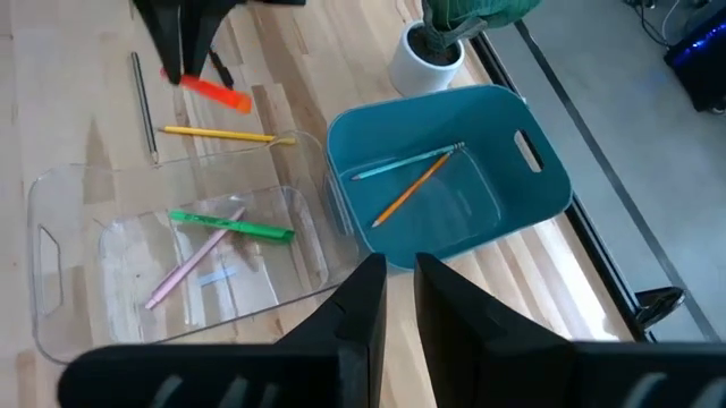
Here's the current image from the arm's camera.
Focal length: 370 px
What depth does the camera see the yellow pencil @ (221, 134) at? Roughly is fine.
Answer:
about 48 centimetres
Which is further off, the surface at (587, 274) or the surface at (652, 203)?
Answer:
the surface at (652, 203)
From where this photo was taken, how far away is the surface at (127, 124)? Roughly is fine.
Answer:
about 45 centimetres
What distance separates the surface at (138, 281) from the camera? Roughly is fine.
Answer:
about 39 centimetres
How far is it from the yellow pencil @ (221, 134) over to the surface at (359, 305)? Roughly is fine.
Answer:
about 46 centimetres
Find the depth of the surface at (99, 23). Roughly is fine.
Answer:
about 50 centimetres
Guess how far the surface at (359, 305) is from the lens. Roughly is fine.
Answer:
about 7 centimetres
How far is the surface at (496, 59) from me, looking through this camera? Roughly is fine.
Answer:
about 66 centimetres
